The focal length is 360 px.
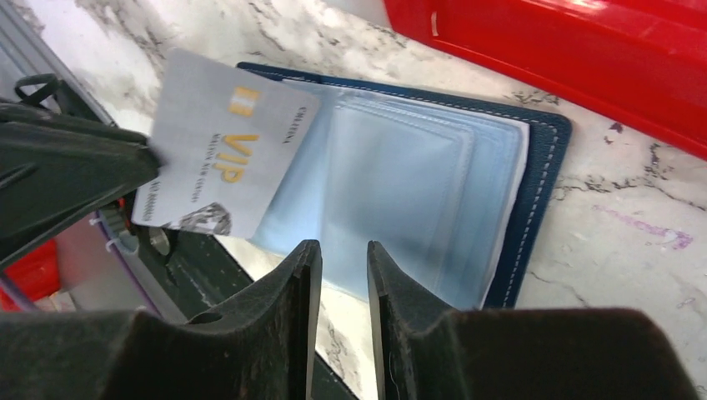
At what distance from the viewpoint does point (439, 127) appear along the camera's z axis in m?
0.134

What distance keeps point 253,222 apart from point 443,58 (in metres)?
0.117

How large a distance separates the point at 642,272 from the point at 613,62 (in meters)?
0.080

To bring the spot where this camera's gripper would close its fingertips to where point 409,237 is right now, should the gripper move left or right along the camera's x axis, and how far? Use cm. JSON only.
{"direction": "right", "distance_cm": 2.8}

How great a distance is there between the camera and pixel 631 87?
0.073 metres

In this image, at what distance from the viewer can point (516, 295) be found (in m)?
0.139

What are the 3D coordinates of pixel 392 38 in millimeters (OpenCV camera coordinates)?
(14, -63, 139)

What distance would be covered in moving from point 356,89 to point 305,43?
37 millimetres

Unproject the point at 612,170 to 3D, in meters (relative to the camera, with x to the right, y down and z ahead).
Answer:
(0.080, -0.010, 0.112)

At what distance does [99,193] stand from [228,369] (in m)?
0.118

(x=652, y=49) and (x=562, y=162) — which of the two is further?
(x=562, y=162)

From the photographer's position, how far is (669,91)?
6.8cm

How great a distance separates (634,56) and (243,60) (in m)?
0.173

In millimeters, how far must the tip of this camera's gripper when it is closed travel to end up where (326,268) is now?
44

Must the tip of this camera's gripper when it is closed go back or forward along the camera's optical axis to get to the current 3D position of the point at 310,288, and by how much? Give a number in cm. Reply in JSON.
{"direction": "back", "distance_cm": 3.4}

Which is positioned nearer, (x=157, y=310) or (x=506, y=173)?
(x=506, y=173)

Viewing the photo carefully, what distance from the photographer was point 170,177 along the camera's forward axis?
146mm

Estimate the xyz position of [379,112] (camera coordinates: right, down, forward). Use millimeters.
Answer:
(10, -36, 145)

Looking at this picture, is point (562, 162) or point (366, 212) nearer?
point (562, 162)

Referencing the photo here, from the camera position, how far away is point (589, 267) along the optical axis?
12.5 cm

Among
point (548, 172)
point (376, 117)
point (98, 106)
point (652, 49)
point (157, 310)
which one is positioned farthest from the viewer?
point (157, 310)

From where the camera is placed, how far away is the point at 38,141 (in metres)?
0.117

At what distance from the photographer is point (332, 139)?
0.532 ft

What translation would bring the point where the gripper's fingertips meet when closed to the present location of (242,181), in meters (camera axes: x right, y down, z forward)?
(-0.046, -0.028, 0.014)

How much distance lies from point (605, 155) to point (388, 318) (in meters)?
0.090

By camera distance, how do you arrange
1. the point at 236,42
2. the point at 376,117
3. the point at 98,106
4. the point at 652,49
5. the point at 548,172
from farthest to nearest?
the point at 98,106
the point at 236,42
the point at 376,117
the point at 548,172
the point at 652,49

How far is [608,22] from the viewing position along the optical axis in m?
0.066
